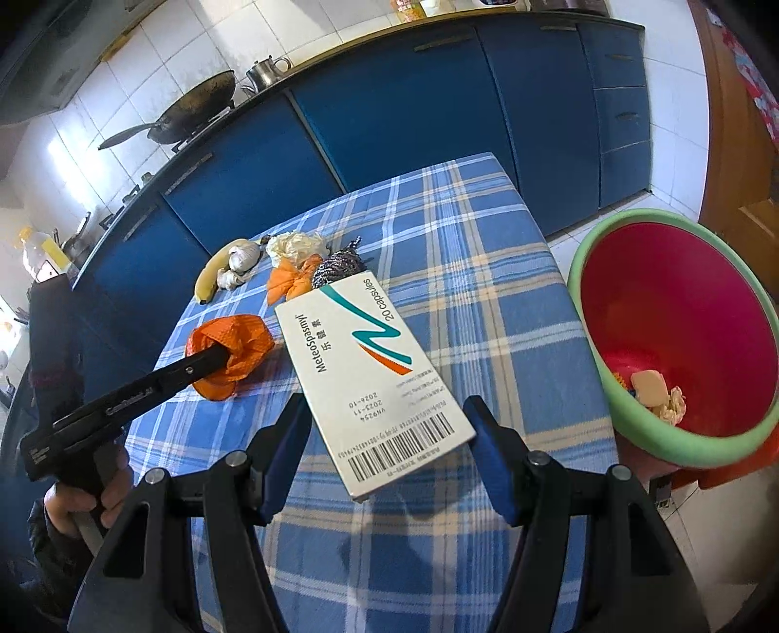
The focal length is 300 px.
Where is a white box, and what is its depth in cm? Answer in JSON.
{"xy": [385, 412], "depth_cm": 9.9}
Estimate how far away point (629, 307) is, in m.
0.28
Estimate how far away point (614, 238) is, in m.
0.22
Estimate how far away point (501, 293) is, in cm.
20.6
